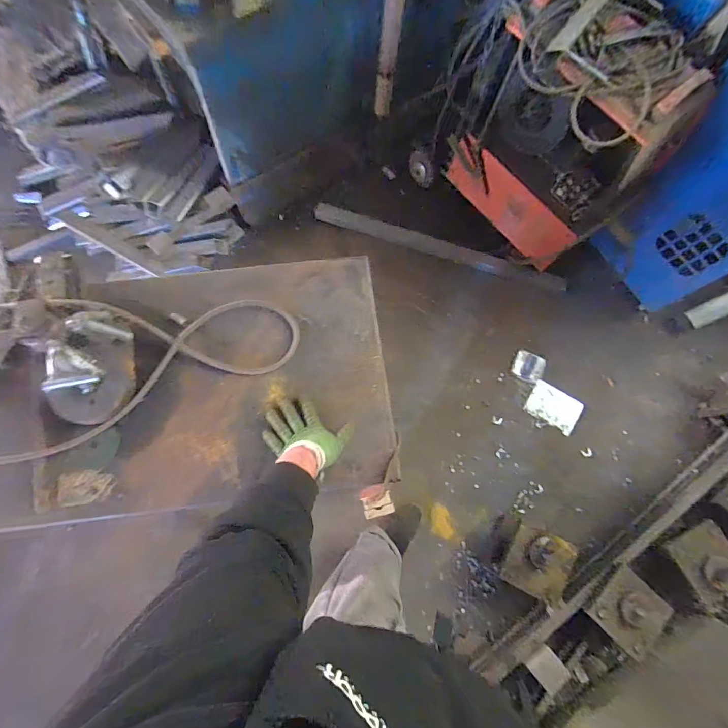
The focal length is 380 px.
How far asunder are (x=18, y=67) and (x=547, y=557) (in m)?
2.517

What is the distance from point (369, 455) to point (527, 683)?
1036 mm

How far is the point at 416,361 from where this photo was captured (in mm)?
1442

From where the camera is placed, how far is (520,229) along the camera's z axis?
154.0 centimetres

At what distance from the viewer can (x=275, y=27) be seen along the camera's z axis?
1174mm

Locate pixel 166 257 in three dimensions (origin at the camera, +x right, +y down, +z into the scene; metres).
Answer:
(-0.748, -0.393, 1.399)

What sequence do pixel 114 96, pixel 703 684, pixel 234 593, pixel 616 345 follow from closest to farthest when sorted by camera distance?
1. pixel 234 593
2. pixel 703 684
3. pixel 114 96
4. pixel 616 345

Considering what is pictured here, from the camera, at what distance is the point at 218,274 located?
772mm

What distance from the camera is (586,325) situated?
65.05 inches

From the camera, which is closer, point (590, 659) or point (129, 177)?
point (590, 659)

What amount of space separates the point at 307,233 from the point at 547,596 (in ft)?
5.081

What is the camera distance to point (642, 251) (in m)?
1.430

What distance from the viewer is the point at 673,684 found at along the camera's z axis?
1.072 m

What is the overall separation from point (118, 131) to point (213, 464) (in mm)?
1350

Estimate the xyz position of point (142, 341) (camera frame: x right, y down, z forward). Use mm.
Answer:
(-437, -42, 719)

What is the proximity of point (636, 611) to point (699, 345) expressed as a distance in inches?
38.45

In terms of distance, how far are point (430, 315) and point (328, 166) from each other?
2.342ft

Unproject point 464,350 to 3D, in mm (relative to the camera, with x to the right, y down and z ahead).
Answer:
(369, -43, 1467)

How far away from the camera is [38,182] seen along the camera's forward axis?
4.684ft

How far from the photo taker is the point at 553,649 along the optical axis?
3.883 feet

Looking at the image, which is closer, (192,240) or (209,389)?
(209,389)

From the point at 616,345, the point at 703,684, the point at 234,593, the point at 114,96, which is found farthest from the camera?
the point at 616,345

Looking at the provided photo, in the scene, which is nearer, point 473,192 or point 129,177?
point 129,177
